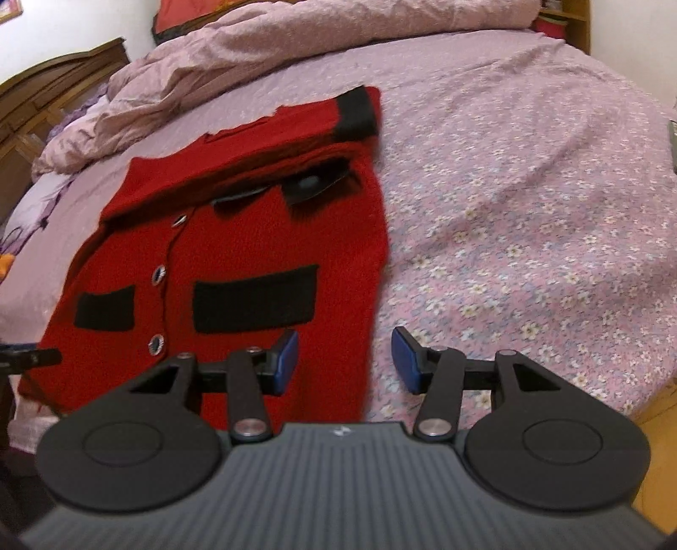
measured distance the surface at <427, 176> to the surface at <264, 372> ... 22.5 cm
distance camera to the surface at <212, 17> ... 176.9 cm
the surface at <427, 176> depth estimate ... 26.4 cm
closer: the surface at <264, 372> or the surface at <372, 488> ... The surface at <372, 488>
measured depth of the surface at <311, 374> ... 18.3 cm
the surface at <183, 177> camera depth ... 31.5 cm
